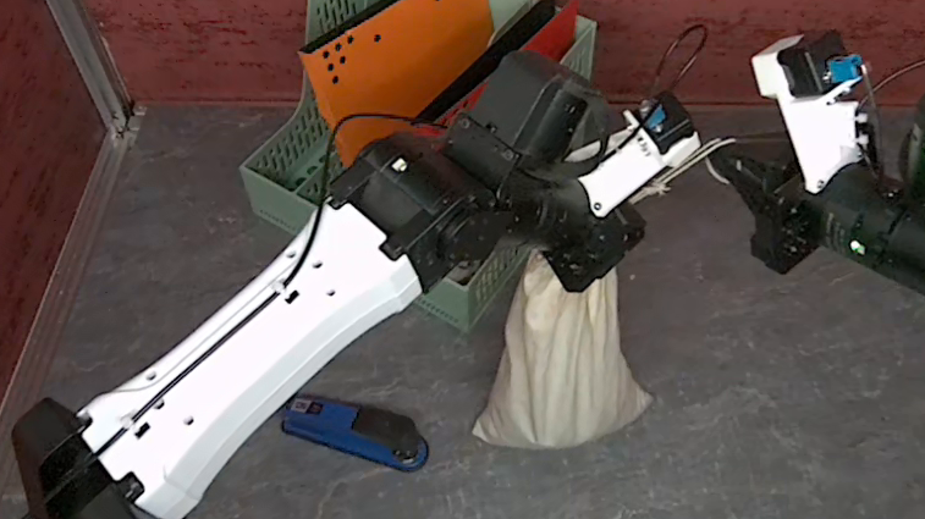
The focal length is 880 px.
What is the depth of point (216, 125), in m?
1.219
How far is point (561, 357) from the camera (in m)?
0.779
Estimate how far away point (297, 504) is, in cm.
88.4
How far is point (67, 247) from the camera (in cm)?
114.4
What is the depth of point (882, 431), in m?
0.946
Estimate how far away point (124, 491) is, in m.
0.421
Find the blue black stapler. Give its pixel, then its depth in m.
(391, 440), 0.924 m
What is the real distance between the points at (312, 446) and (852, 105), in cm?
64.9
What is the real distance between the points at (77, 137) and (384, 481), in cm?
65.6
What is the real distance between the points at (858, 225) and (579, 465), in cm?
48.2
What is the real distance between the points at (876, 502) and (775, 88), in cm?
56.2
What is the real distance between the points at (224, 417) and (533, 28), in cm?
53.5
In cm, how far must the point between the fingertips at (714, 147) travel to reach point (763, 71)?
10.4
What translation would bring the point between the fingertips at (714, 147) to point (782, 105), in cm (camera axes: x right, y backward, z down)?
1.7, 10.3, -2.0
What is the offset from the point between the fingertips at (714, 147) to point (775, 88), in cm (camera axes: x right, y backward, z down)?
1.1, 10.6, -3.0
